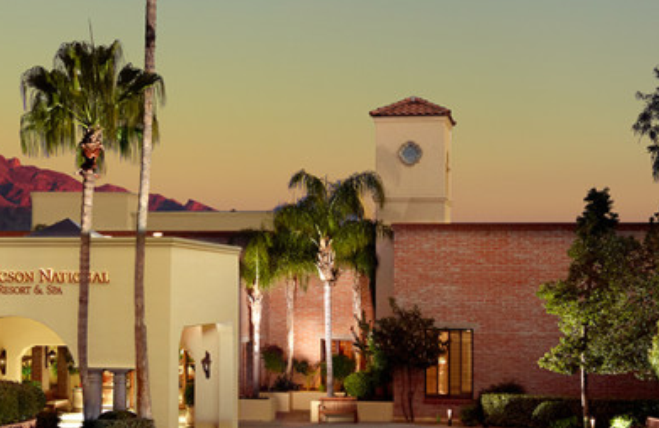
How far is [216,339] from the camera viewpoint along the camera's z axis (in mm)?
32143

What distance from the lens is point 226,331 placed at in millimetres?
32195

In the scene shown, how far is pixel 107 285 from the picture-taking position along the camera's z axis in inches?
1078

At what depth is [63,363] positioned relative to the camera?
122 feet

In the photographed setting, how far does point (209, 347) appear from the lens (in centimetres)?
3216

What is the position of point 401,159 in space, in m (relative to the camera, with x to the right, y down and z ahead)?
(3.25, -2.46, 52.15)

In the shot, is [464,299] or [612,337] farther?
[464,299]

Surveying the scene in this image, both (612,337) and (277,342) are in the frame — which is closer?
(612,337)

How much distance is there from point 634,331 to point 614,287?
1654mm

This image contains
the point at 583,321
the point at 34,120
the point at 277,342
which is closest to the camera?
the point at 34,120

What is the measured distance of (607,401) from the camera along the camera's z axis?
32041 millimetres

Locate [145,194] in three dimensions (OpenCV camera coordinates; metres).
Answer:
(-4.40, -0.46, 27.37)

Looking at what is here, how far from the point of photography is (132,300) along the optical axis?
2736cm

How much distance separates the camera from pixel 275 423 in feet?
112

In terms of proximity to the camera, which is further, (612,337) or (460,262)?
(460,262)

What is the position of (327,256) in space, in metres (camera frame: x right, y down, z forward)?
(-0.07, 1.43, 38.08)

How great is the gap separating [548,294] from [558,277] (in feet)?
8.45

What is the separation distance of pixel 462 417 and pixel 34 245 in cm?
1367

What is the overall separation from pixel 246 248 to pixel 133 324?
35.6 feet

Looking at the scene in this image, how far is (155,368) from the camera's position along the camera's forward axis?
27.1m

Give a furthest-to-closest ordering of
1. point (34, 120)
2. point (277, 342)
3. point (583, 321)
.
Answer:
point (277, 342) > point (583, 321) > point (34, 120)

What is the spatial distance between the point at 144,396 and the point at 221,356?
5.92m

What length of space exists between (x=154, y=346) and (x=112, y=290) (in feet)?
5.56
